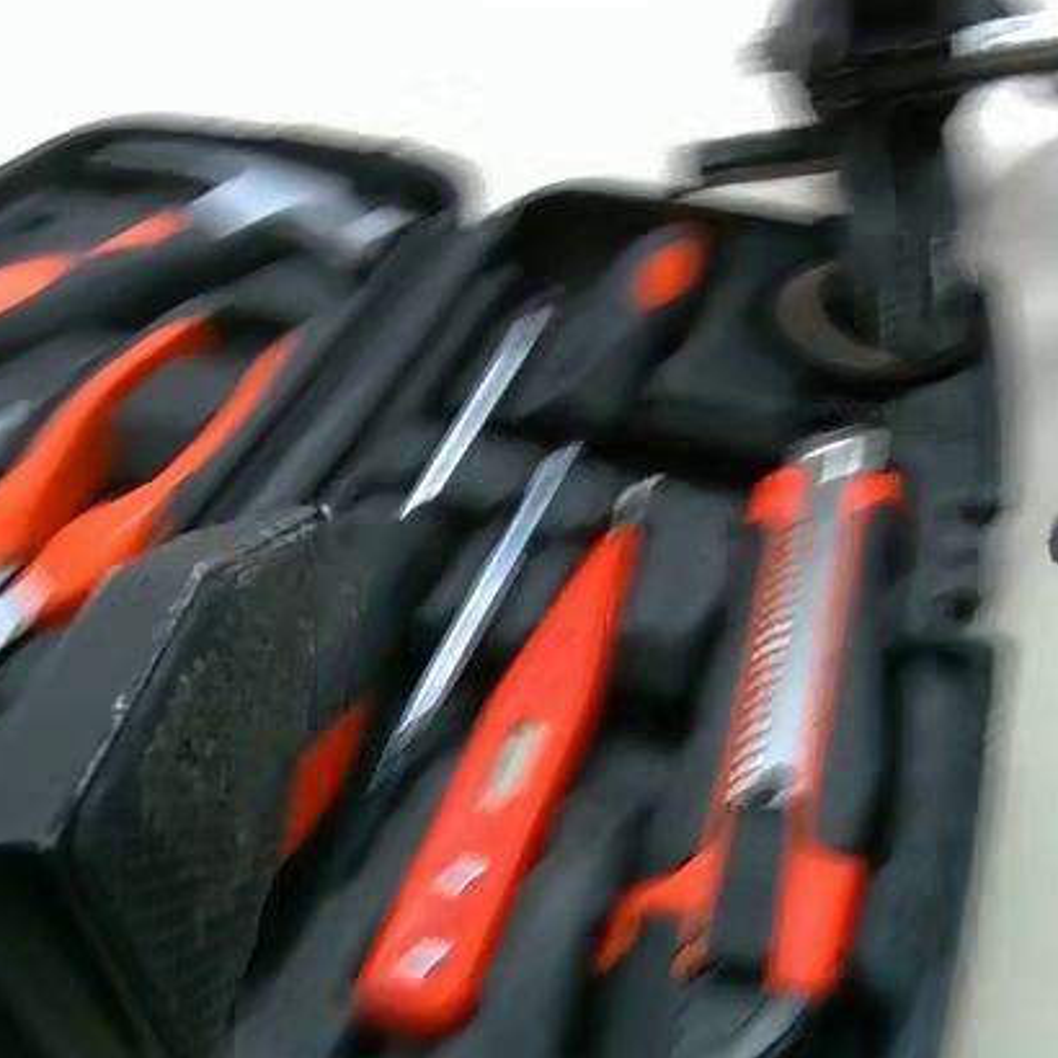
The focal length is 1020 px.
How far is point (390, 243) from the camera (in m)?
0.274
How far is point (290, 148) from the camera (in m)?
0.305
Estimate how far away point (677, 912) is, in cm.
16.4
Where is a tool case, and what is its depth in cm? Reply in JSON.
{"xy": [83, 917], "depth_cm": 5.7}
